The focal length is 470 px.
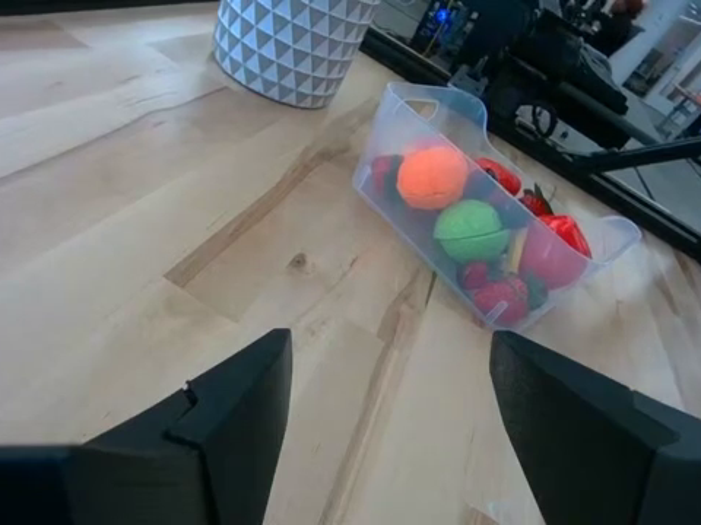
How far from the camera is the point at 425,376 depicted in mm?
219

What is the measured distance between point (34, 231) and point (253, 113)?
0.521 feet

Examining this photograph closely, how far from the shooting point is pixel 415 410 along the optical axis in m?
0.20

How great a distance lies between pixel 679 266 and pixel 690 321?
0.11 m

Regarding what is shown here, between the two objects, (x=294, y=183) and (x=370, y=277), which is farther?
(x=294, y=183)

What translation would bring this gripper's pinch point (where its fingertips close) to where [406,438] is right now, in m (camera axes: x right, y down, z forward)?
(0.013, 0.052, 0.084)

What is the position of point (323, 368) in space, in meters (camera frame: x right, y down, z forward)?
(-0.011, 0.045, 0.199)

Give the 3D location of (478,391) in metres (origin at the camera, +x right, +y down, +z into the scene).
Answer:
(0.061, 0.062, 0.226)

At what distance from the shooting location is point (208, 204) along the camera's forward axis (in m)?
0.23

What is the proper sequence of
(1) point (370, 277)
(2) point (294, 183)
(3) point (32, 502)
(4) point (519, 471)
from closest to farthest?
(3) point (32, 502), (4) point (519, 471), (1) point (370, 277), (2) point (294, 183)

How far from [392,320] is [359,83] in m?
0.28

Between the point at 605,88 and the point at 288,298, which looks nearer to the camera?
the point at 288,298

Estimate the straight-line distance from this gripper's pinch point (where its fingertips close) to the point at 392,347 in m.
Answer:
0.12

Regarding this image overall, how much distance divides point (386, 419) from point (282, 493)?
0.178 ft

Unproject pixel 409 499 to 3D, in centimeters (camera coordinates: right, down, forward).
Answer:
(2.2, 8.9, 17.6)

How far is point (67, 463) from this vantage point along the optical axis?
0.113 feet

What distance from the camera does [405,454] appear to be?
0.19 meters

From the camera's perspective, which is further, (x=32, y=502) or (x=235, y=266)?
(x=235, y=266)

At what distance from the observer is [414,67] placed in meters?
0.61

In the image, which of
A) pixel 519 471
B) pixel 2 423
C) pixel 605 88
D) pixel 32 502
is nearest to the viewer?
pixel 32 502

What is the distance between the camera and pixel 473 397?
0.732ft

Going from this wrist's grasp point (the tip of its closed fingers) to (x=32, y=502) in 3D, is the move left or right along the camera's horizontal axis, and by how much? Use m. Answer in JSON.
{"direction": "left", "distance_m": 0.034}

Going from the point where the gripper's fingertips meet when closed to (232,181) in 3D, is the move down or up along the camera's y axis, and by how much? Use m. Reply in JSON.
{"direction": "up", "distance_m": 0.063}

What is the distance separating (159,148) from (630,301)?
377 mm

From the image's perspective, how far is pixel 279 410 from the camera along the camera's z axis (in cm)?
9.3

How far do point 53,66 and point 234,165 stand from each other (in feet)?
0.36

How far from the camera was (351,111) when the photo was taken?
0.36 metres
